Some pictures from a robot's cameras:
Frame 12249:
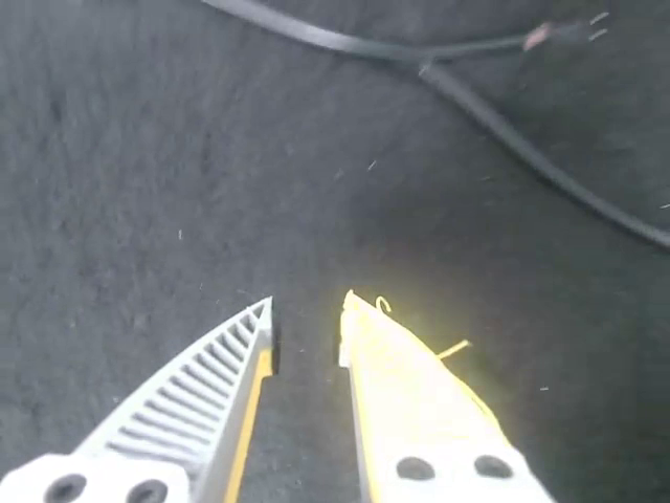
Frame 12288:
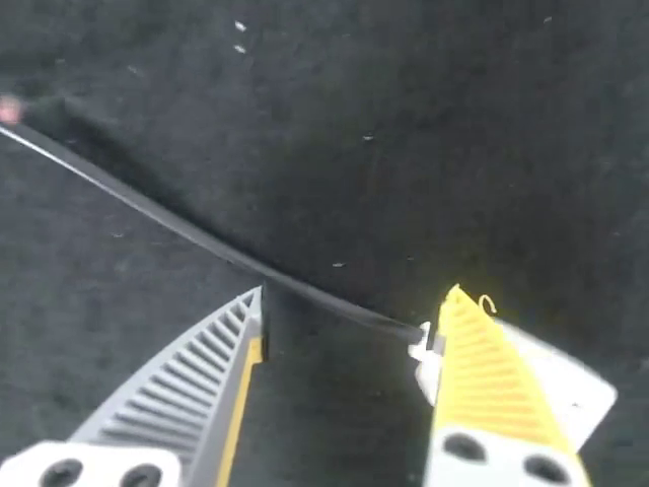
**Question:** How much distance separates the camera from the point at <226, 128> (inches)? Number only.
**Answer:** 5.1

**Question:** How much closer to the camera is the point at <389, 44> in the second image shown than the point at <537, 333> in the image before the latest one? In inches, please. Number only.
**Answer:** 1.7

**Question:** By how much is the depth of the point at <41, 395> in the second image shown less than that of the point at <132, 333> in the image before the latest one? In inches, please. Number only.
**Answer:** 1.8

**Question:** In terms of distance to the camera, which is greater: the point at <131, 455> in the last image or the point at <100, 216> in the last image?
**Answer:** point at <100, 216> in the last image

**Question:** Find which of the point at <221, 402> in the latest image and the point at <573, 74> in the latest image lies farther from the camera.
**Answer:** point at <573, 74> in the latest image

